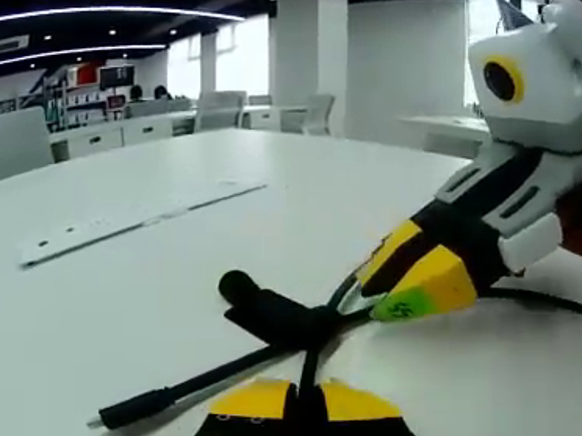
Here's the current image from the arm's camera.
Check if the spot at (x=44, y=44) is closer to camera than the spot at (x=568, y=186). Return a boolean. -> false
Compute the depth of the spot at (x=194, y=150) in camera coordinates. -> 0.66 m
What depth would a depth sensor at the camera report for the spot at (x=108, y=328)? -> 0.15 m
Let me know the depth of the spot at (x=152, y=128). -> 2.19 m
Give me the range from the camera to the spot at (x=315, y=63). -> 3.95 m
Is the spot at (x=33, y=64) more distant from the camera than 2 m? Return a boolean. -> true
